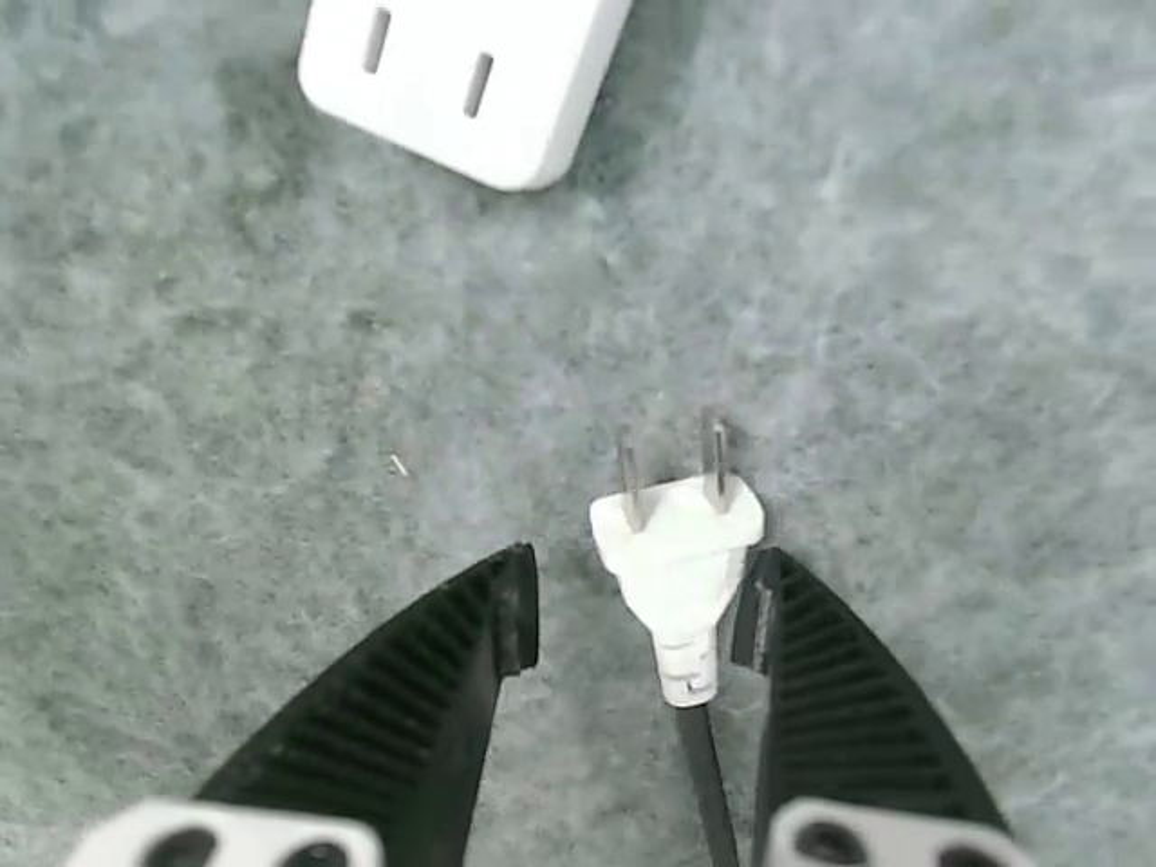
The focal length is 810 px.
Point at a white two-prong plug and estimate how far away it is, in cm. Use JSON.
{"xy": [672, 542], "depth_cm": 12.8}
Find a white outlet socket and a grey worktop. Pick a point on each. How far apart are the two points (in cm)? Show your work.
White outlet socket: at (461, 74), depth ≈ 9.0 cm
Grey worktop: at (940, 270), depth ≈ 11.2 cm
Offset across the image ≈ 6.4 cm
Depth offset = 11.2 - 9.0 = 2.2 cm
Straight-line distance = √(offset across the image² + depth offset²) = √(6.4² + 2.2²) = 6.8 cm
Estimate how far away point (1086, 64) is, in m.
0.099
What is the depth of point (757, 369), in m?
0.122
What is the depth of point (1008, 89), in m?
0.102
